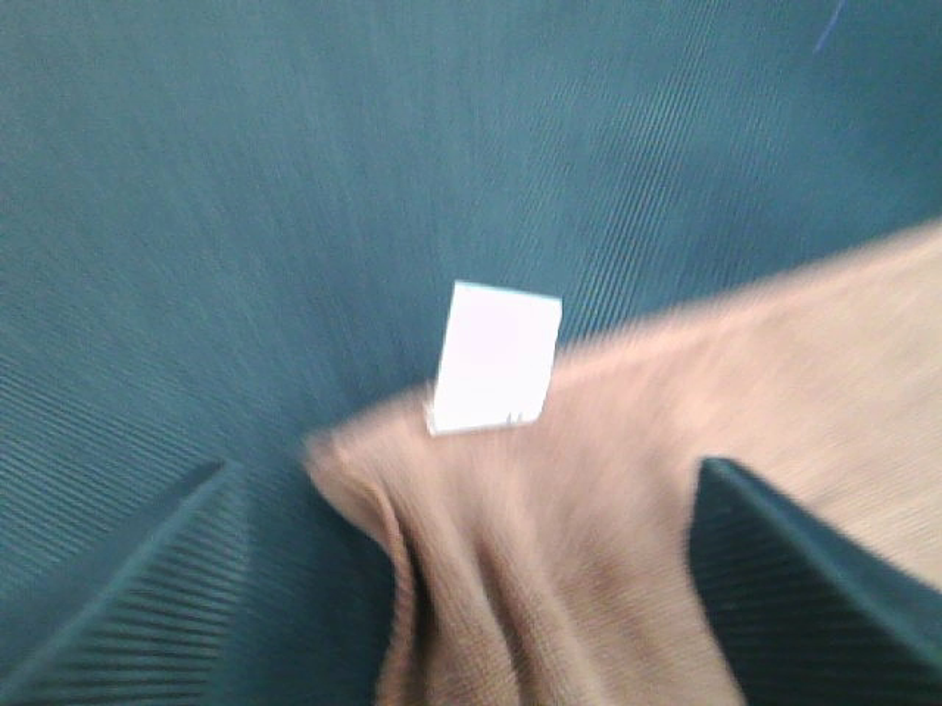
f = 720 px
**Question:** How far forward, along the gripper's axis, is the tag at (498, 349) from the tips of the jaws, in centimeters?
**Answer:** That'd be 10.5 centimeters.

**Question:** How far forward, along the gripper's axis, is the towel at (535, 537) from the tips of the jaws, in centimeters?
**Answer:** That'd be 6.1 centimeters.

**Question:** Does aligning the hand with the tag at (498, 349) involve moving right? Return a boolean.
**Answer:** true

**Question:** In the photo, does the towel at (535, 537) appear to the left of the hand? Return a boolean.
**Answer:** false

